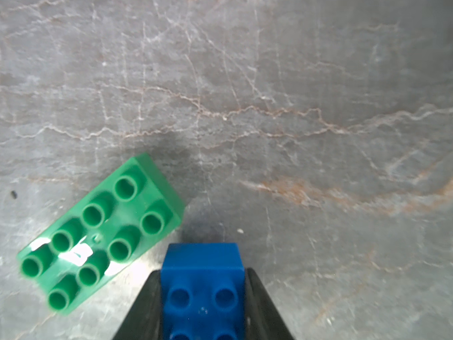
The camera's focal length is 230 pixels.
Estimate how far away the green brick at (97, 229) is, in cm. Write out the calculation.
True size ~ 3.0 cm
Edges: (76, 204), (127, 265)
Size in pixels = sqrt((127 - 76)**2 + (265 - 204)**2) = 80 px
Depth = focal length * true size / size in pixels = 230 * 3.0 / 80 = 8.6 cm
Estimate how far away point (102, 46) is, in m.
0.103
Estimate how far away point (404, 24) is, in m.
0.099
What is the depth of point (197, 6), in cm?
10.0
